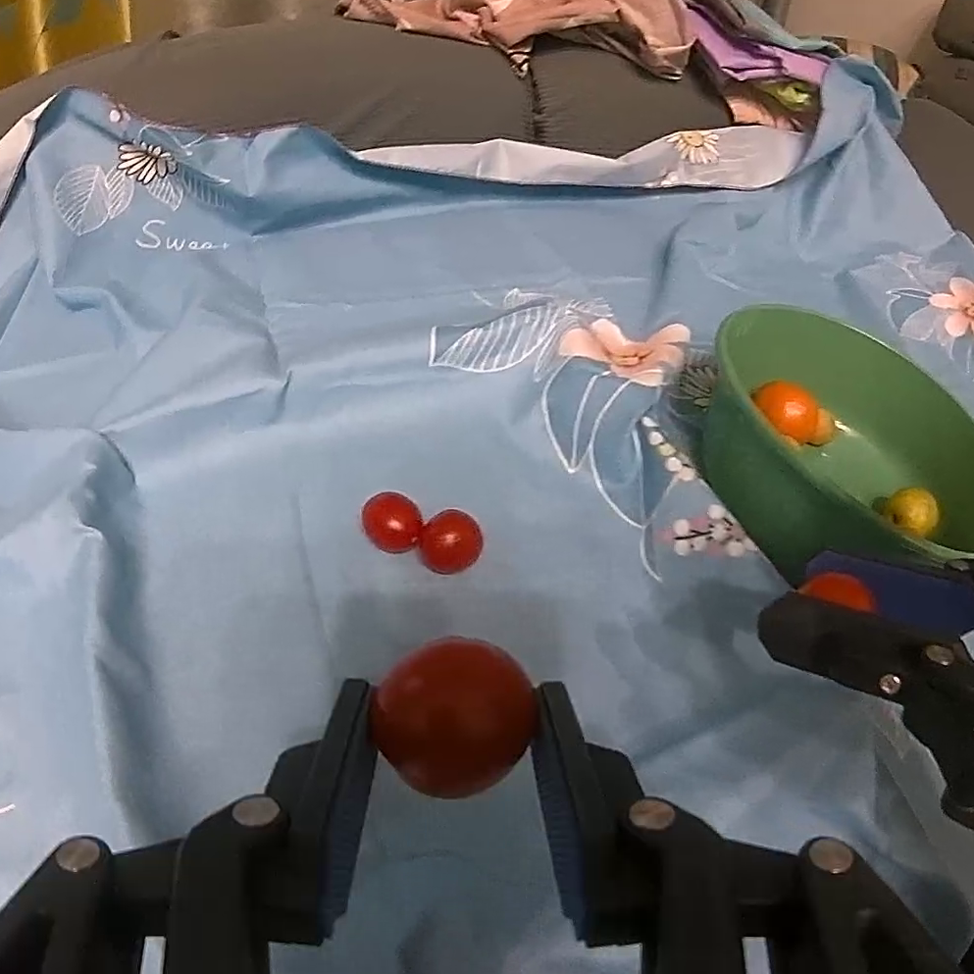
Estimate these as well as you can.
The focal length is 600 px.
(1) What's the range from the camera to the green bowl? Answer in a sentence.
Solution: The camera is 8.9 inches from the green bowl.
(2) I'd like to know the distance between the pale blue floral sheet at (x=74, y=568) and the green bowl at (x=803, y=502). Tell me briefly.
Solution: Just about 12.5 inches.
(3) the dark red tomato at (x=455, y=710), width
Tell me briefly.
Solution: Something like 1.2 inches.
